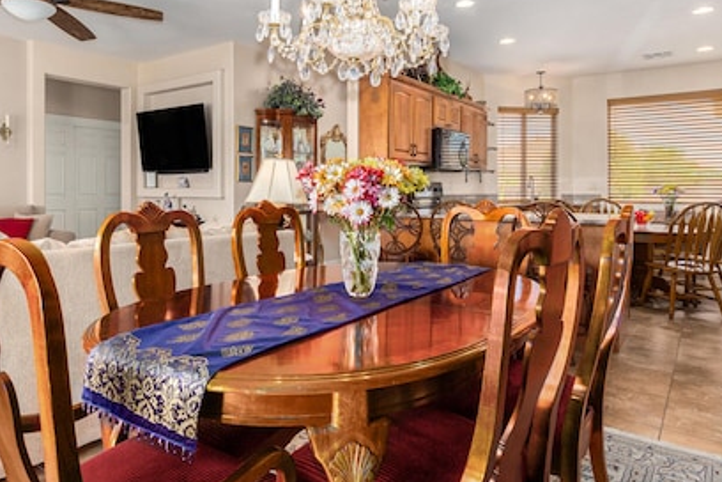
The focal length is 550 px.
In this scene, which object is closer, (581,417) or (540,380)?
(540,380)

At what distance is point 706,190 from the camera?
23.9ft

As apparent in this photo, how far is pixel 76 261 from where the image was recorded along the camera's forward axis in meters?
2.22

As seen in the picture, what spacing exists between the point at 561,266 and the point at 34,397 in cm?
206

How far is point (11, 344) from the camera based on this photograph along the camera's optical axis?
6.56 ft

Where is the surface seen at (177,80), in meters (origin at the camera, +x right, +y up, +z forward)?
(-2.05, 1.79, 5.94)

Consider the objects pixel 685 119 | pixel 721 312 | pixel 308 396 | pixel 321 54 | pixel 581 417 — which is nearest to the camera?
pixel 308 396

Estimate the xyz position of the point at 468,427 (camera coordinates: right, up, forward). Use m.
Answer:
(0.27, -0.47, 1.48)

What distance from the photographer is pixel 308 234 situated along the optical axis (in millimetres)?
5470

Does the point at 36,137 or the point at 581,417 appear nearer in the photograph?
the point at 581,417

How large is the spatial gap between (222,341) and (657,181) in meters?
7.69

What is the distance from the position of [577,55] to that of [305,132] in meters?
3.41

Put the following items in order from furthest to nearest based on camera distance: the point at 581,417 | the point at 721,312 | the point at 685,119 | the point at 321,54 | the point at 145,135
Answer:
the point at 685,119 > the point at 145,135 > the point at 721,312 > the point at 321,54 > the point at 581,417

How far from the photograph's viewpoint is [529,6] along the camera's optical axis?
4678mm

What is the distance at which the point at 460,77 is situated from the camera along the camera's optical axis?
7.16 meters

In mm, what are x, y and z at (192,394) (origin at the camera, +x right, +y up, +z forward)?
(-313, -279, 1025)

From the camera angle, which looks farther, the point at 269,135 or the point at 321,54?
the point at 269,135

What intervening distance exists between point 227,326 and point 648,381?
293cm

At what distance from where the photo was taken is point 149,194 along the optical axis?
647 cm

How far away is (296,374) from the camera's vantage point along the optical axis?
1.07 metres

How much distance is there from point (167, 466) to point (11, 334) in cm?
120

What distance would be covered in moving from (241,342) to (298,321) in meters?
0.23

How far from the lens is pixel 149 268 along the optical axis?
1903 mm
